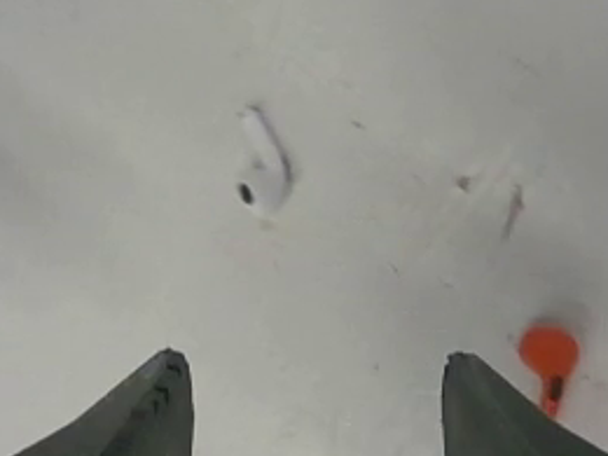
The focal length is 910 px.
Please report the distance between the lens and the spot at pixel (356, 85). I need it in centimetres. Around 26.9 cm.
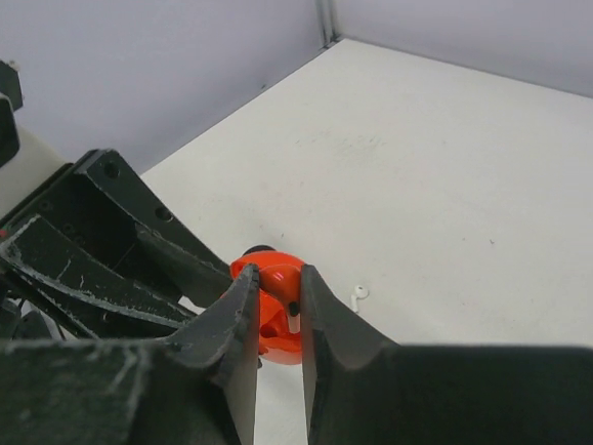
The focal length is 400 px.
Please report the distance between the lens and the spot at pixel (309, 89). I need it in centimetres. Around 71.4 cm.
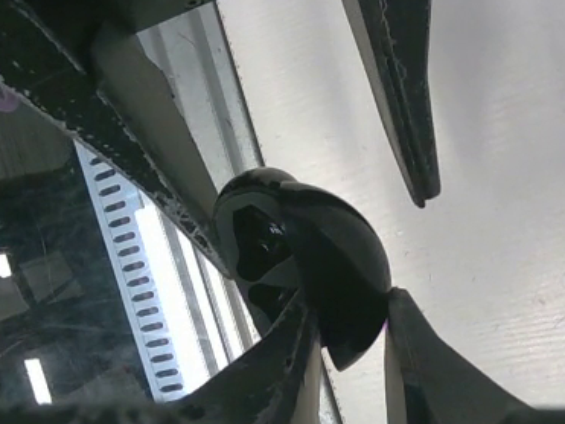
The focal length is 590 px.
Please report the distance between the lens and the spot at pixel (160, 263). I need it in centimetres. Around 41.1 cm.
